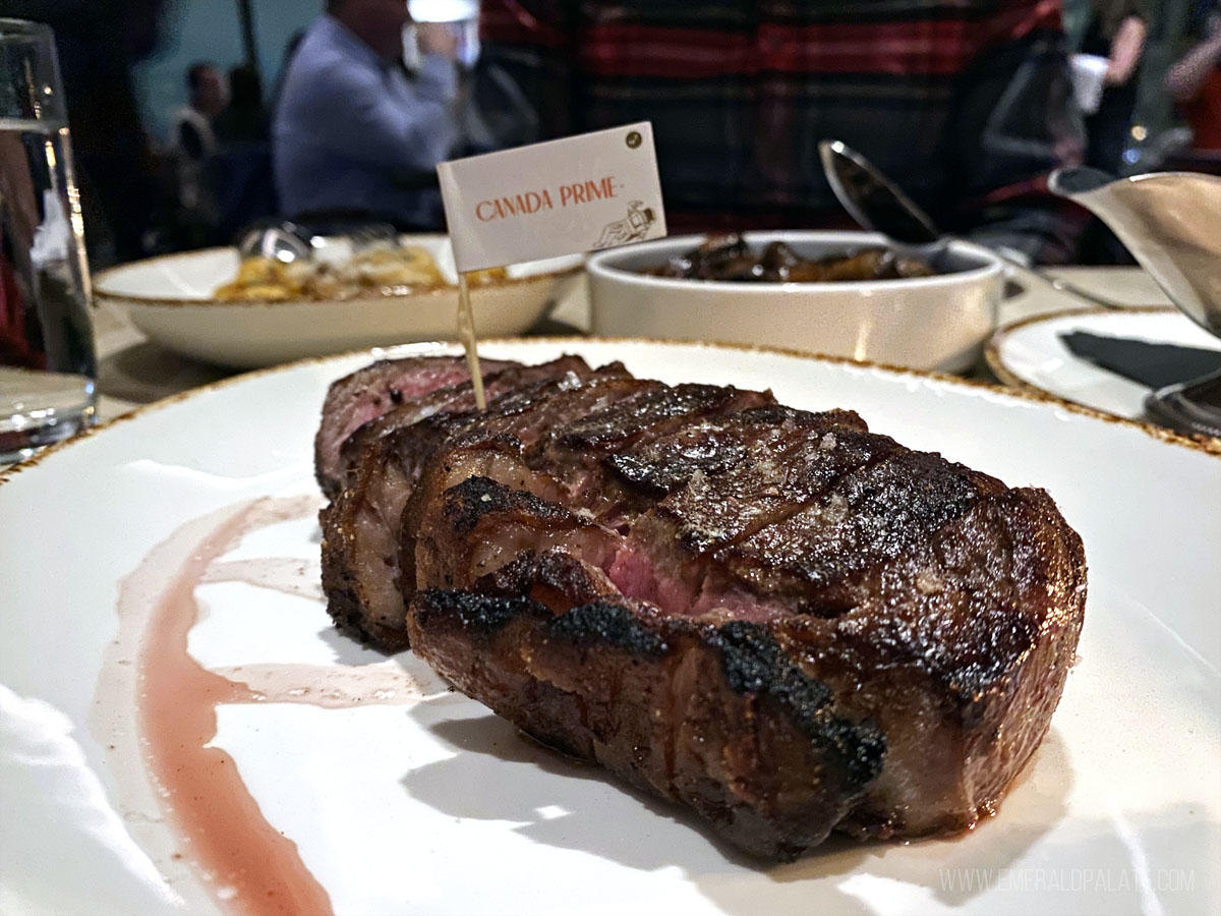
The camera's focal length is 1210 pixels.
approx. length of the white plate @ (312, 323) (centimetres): 18
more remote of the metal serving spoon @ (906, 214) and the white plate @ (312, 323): metal serving spoon
